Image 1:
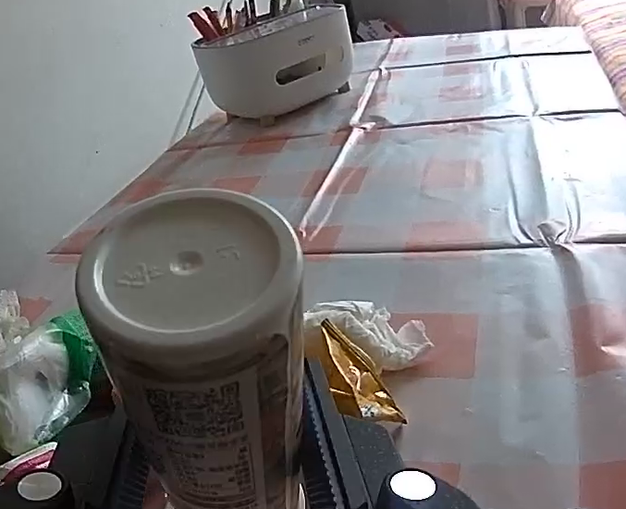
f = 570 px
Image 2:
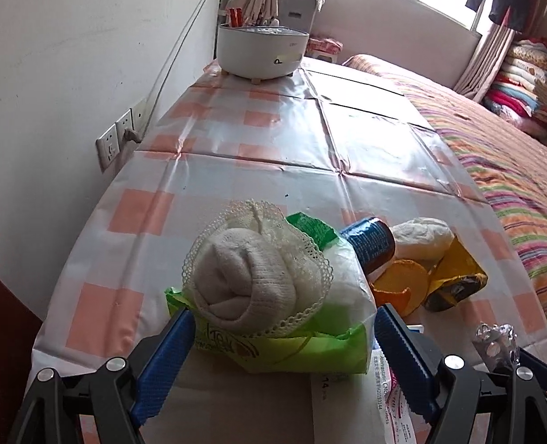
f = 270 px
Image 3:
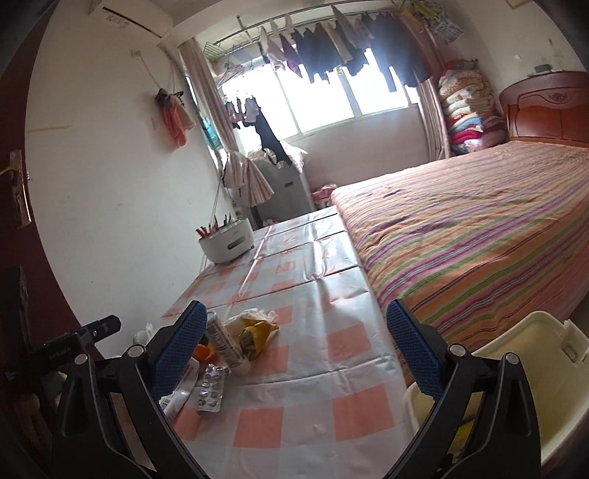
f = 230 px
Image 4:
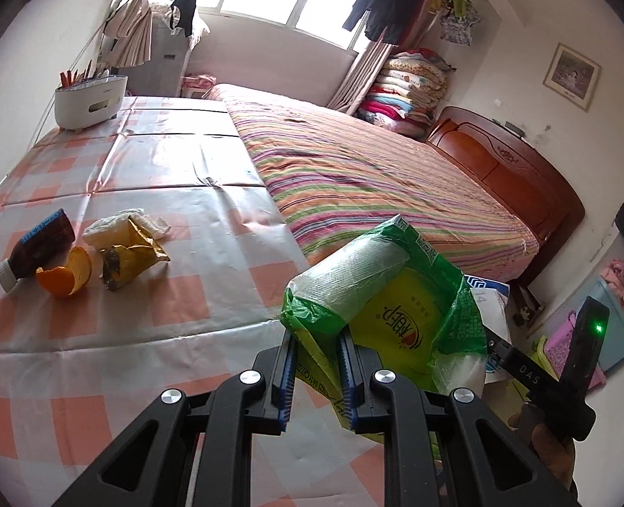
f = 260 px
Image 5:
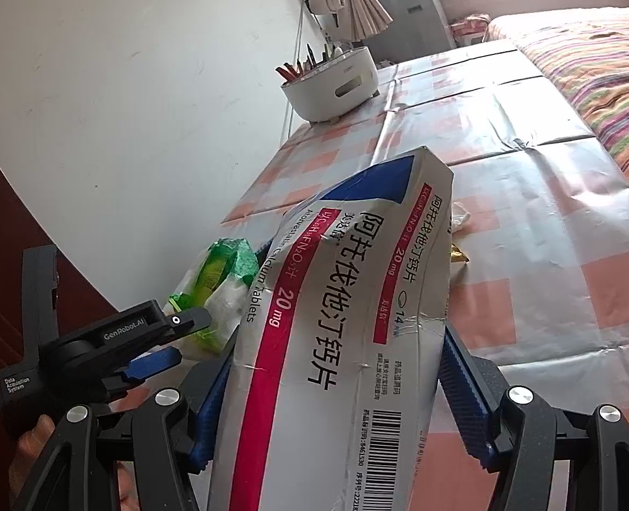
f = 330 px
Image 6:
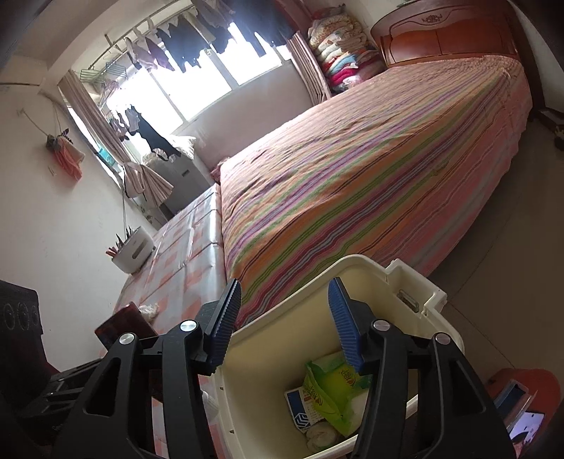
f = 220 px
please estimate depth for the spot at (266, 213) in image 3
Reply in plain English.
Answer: Seen from the camera, the spot at (266, 213) in image 3 lies at a depth of 232.2 cm.
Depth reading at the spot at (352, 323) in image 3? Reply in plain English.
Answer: The scene depth at the spot at (352, 323) in image 3 is 30.6 cm.
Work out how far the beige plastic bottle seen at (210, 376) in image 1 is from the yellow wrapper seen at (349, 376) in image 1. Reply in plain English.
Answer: The segment joining the beige plastic bottle seen at (210, 376) in image 1 and the yellow wrapper seen at (349, 376) in image 1 has a length of 20.0 cm.
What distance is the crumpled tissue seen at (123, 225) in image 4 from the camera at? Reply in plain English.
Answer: The crumpled tissue seen at (123, 225) in image 4 is at a depth of 21.7 cm.
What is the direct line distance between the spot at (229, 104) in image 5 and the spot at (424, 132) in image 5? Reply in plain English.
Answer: The 3D distance between the spot at (229, 104) in image 5 and the spot at (424, 132) in image 5 comes to 64.9 cm.
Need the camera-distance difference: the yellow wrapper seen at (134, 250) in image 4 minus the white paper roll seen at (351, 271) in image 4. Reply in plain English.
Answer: Compared with the white paper roll seen at (351, 271) in image 4, the yellow wrapper seen at (134, 250) in image 4 is farther from the lens by 6.7 cm.
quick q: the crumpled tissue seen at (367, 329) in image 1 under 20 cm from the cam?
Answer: nope
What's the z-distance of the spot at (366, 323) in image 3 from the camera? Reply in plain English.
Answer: The scene depth at the spot at (366, 323) in image 3 is 29.4 cm.
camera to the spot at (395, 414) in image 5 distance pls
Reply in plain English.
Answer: Along the camera's viewing axis, the spot at (395, 414) in image 5 is 8.3 cm out.
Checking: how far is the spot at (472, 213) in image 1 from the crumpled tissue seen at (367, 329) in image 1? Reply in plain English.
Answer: From the spot at (472, 213) in image 1 to the crumpled tissue seen at (367, 329) in image 1 it is 17.5 cm.
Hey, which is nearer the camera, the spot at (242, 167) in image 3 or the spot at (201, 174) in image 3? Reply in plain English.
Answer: Between the spot at (242, 167) in image 3 and the spot at (201, 174) in image 3, the one more in the foreground is the spot at (201, 174) in image 3.
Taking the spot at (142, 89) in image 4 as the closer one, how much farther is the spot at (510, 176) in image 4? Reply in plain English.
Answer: The spot at (510, 176) in image 4 sits deeper in the scene than the spot at (142, 89) in image 4, by 26.5 cm.
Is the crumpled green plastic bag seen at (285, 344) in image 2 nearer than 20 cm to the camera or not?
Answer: yep
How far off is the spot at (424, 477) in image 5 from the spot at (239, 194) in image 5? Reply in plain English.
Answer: distance from the spot at (239, 194) in image 5 to the spot at (424, 477) in image 5 is roughly 84.1 cm
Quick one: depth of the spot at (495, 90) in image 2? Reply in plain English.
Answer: Seen from the camera, the spot at (495, 90) in image 2 lies at a depth of 179.4 cm.
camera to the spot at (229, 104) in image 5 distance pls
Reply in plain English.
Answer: From where the picture was taken, the spot at (229, 104) in image 5 is about 87.3 cm away.
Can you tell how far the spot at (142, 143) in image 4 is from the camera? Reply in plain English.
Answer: The spot at (142, 143) in image 4 has a depth from the camera of 41.9 cm.
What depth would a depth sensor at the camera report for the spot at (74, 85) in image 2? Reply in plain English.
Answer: The estimated depth of the spot at (74, 85) in image 2 from the camera is 36.5 cm.
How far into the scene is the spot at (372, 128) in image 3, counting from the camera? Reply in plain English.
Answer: The spot at (372, 128) in image 3 has a depth from the camera of 244.1 cm.
